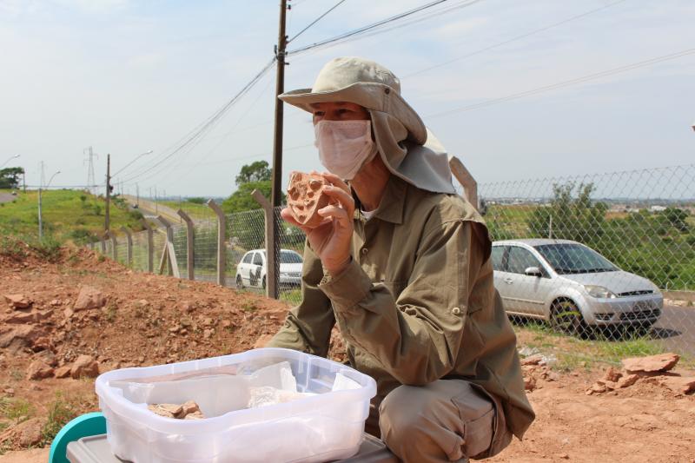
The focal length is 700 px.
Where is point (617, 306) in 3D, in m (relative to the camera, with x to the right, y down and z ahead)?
(2.83, 0.78, 7.34)

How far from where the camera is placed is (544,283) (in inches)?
329

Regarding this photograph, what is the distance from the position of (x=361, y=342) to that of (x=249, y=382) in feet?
1.75

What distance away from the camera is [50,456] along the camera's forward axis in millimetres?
2244

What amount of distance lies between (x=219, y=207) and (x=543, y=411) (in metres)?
6.11

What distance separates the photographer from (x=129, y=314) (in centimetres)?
721

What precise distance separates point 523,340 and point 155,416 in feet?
18.9

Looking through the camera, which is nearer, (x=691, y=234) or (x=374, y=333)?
(x=374, y=333)

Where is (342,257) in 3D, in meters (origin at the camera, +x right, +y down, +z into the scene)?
(-0.01, 0.07, 1.79)

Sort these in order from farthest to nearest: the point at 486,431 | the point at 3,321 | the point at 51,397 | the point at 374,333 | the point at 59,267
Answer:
the point at 59,267, the point at 3,321, the point at 51,397, the point at 486,431, the point at 374,333

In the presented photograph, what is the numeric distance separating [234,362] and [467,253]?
0.82m

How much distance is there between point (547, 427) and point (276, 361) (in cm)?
244

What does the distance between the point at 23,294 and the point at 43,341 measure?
136 cm

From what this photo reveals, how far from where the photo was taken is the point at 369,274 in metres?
2.26

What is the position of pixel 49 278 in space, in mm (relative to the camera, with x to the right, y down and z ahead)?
(-4429, 696, 10391)

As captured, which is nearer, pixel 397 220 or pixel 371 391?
pixel 371 391

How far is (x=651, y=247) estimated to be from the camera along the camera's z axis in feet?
20.5

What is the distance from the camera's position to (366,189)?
232cm

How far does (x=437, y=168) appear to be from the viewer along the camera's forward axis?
2305 mm

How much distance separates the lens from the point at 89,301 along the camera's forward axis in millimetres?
7316

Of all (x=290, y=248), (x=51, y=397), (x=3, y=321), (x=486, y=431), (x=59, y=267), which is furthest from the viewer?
(x=59, y=267)

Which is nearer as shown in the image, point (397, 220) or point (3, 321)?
point (397, 220)

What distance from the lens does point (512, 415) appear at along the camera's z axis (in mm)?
2189
